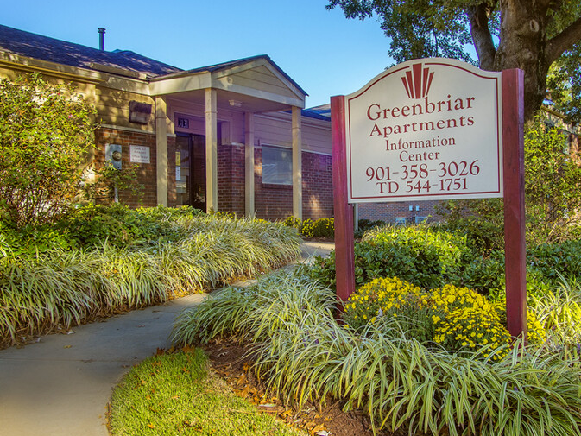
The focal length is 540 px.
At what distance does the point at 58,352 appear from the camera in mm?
4923

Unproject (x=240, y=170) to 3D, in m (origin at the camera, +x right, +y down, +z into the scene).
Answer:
(-1.35, -1.30, 14.91)

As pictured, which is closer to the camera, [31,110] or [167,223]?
[31,110]

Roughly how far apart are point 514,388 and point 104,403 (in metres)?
2.74

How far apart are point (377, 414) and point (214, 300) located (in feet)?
7.64

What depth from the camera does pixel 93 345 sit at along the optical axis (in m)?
5.08

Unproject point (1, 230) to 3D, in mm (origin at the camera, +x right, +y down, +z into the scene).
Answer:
(-3361, 147, 6532)

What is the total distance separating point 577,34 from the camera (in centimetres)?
911

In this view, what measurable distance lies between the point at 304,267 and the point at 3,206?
369cm

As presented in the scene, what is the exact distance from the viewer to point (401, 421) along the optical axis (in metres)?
2.97

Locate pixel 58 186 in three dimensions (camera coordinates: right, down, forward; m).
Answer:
(-2.97, -0.39, 7.14)

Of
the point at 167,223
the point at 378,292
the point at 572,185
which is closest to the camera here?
the point at 378,292

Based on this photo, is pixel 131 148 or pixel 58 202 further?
pixel 131 148

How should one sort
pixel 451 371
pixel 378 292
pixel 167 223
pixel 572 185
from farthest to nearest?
1. pixel 167 223
2. pixel 572 185
3. pixel 378 292
4. pixel 451 371

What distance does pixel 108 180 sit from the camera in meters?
7.94

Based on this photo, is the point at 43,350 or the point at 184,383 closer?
the point at 184,383

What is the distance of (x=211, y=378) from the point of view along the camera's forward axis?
3956 mm

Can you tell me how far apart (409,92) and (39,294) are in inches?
164

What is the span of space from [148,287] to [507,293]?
4.29 m

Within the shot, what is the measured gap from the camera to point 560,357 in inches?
145

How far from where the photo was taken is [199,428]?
3.20 m

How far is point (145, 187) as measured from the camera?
12428 mm

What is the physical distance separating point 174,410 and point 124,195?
9.16m
